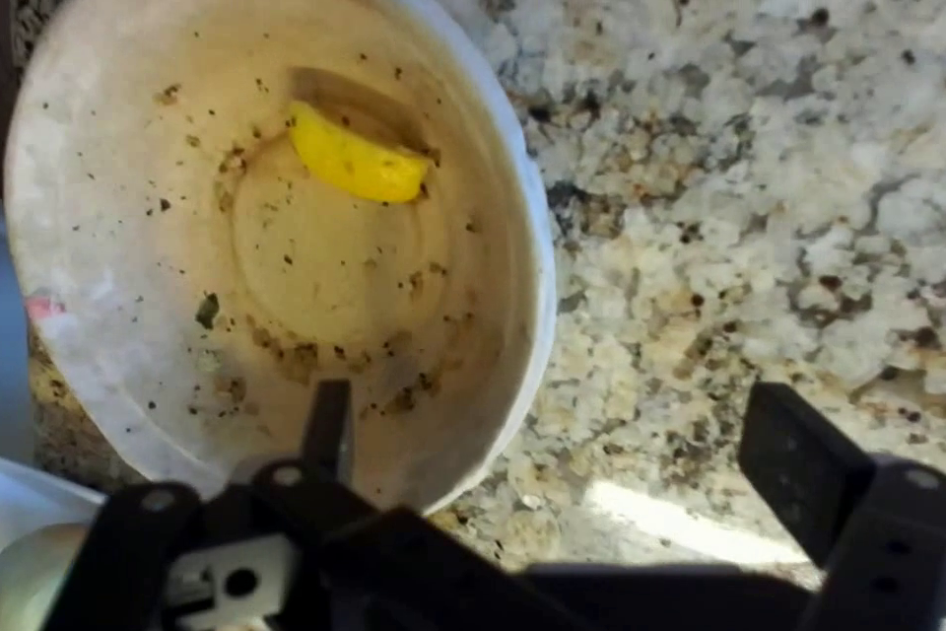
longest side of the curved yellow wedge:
2.1 in
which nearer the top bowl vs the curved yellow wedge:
The curved yellow wedge
